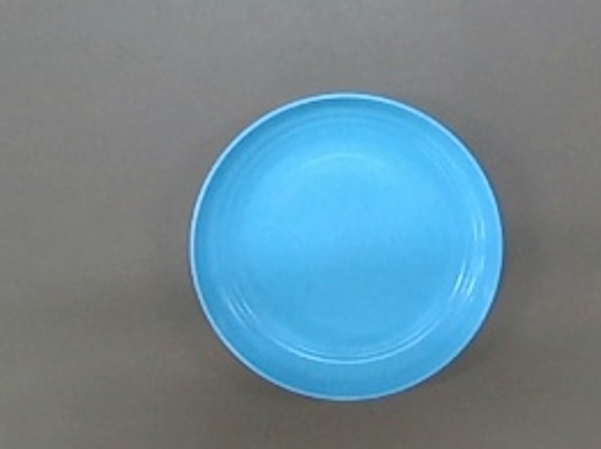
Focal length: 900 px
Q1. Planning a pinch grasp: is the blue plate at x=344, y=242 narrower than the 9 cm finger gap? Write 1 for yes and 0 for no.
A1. 0

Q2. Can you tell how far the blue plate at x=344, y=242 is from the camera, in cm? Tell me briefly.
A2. Approximately 58.4 cm.

